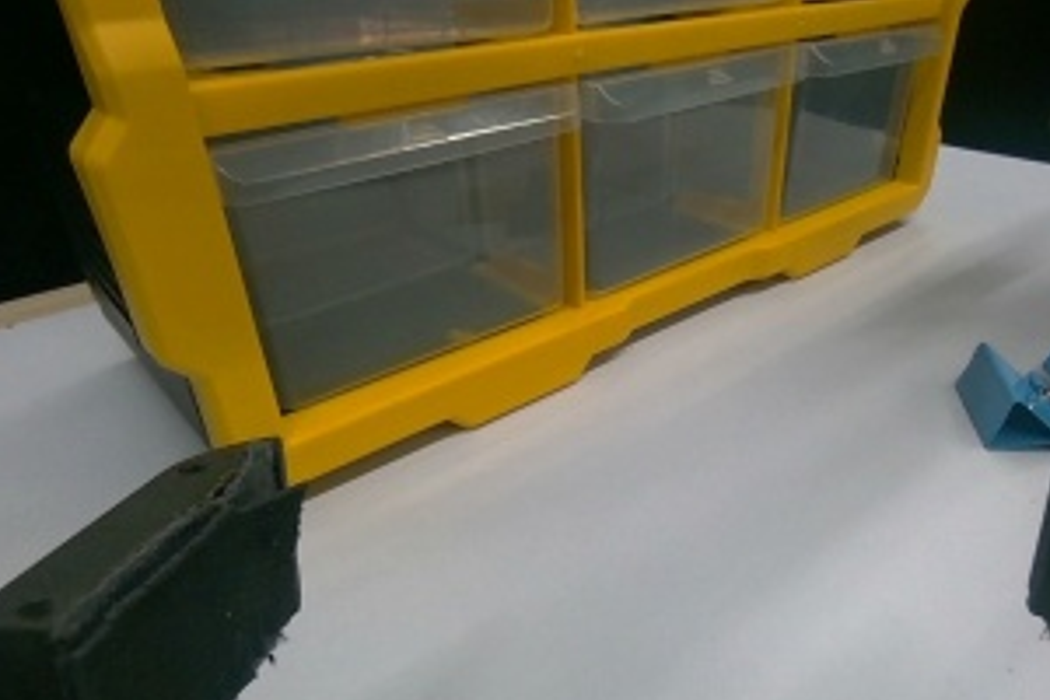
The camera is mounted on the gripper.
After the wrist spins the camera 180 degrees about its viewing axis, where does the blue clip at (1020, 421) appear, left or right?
left
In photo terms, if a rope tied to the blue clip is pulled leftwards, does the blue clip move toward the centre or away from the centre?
toward the centre
